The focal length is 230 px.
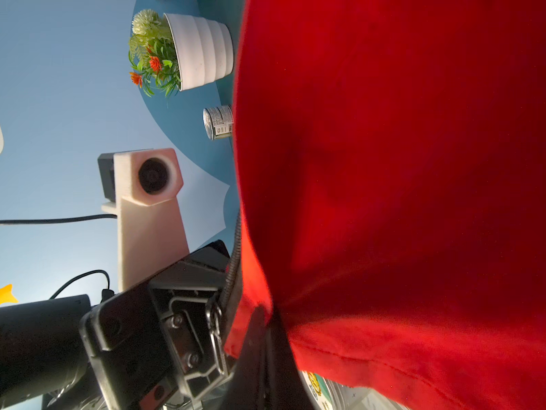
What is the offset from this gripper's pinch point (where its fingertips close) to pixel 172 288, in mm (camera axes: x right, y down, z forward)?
(-47, -2, 25)

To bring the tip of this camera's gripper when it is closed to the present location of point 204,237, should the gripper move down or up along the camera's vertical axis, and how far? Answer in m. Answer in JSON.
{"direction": "down", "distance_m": 0.048}

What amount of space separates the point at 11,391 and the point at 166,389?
100 millimetres

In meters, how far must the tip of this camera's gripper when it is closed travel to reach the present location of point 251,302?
0.006

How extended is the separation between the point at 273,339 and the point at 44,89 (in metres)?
0.743

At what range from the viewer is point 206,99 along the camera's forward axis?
651 millimetres

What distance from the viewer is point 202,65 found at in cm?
42.0

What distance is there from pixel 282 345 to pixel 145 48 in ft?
1.619

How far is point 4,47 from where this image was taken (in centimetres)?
45.2

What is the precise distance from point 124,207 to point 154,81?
397 millimetres

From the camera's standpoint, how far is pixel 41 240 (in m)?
0.541

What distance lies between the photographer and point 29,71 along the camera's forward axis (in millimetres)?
476

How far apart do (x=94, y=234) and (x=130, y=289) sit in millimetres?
614

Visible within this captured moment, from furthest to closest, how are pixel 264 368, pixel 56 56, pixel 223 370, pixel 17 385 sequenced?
pixel 56 56
pixel 17 385
pixel 223 370
pixel 264 368

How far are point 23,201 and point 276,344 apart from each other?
74.0 cm

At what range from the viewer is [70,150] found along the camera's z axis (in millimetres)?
535

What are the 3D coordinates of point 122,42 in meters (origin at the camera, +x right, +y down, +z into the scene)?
(-0.390, -0.392, 0.543)

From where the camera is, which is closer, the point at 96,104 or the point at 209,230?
the point at 96,104

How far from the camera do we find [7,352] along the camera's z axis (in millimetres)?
130

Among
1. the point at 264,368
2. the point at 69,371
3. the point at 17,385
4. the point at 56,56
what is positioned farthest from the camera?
the point at 56,56

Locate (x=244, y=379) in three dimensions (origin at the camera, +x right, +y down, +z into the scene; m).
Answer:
(-0.008, 0.043, 0.064)

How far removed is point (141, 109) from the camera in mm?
586

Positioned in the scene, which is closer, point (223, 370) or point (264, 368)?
point (264, 368)

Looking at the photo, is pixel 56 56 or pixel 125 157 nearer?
pixel 125 157

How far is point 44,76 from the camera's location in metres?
0.489

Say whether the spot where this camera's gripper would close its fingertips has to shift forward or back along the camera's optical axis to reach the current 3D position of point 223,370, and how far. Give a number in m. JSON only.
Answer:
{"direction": "forward", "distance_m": 0.020}

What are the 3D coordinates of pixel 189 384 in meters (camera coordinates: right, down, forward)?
(-0.044, 0.086, 0.123)
